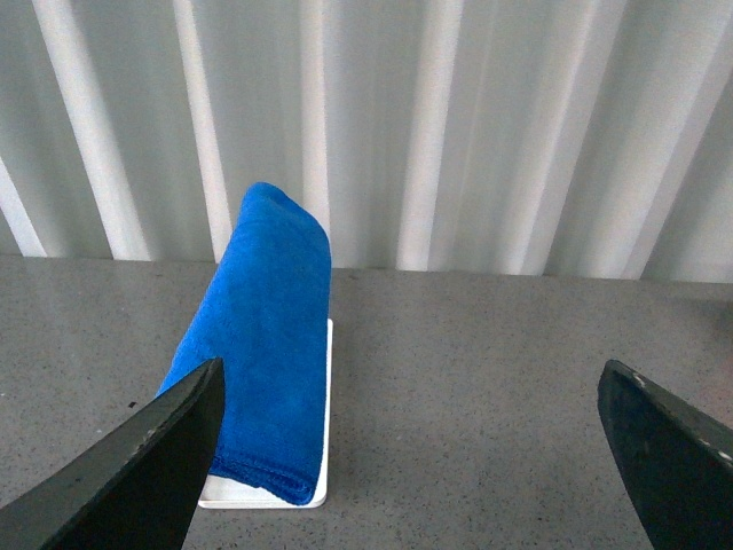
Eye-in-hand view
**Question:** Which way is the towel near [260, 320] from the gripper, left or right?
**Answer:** left

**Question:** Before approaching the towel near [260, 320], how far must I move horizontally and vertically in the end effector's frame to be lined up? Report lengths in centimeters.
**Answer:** left: 7.9 centimetres and down: 10.7 centimetres

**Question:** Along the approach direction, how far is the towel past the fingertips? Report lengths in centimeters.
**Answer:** 17.6 centimetres

